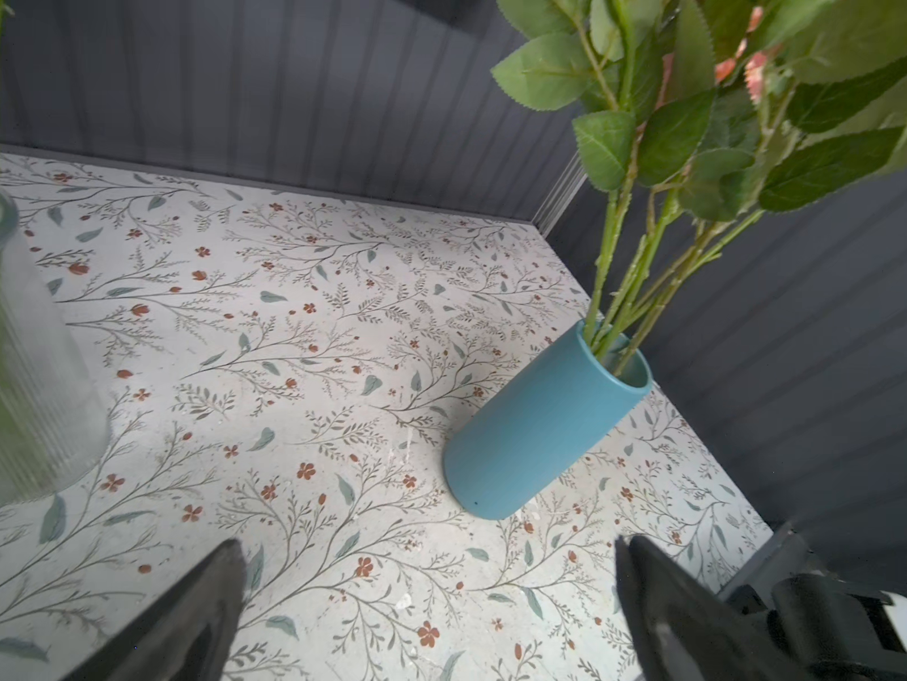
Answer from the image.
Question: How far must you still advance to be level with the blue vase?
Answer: 18.6 cm

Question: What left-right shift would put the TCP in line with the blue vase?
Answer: right 9.2 cm

